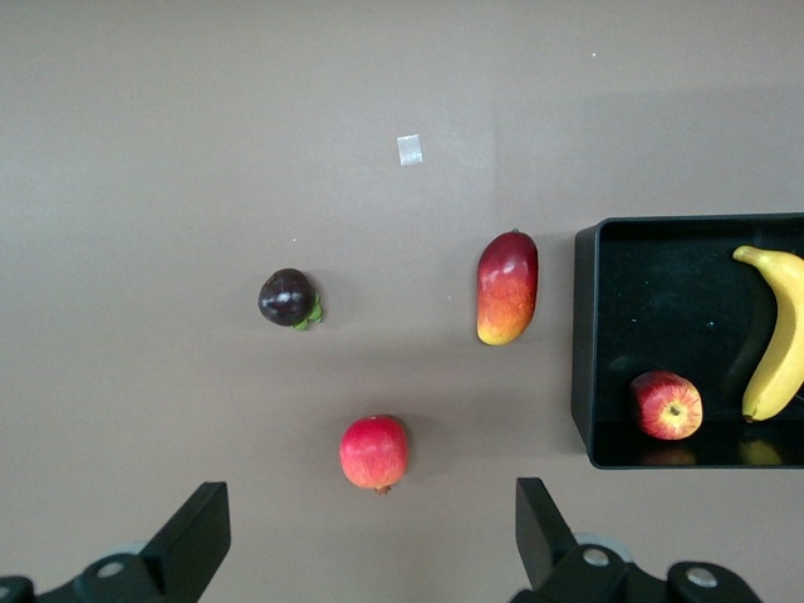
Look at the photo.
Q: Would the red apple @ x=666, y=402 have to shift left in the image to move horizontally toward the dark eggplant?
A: yes
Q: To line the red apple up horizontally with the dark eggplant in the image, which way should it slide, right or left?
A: left
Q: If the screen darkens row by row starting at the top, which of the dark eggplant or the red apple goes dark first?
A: the dark eggplant
